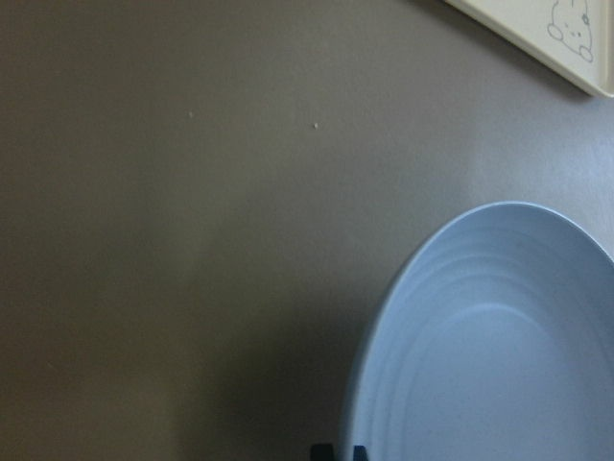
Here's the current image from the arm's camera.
- camera to point (310,156) distance pls
1. 232 millimetres
2. 384 millimetres
- 1
- How long would a straight line from point (460,211) to point (310,156) be?
1. 233 millimetres
2. 160 millimetres
3. 109 millimetres
- 3
- What depth would a depth sensor at the camera report for point (64,139)?
1. 179 millimetres
2. 41 millimetres
3. 86 millimetres
4. 20 millimetres
- 1
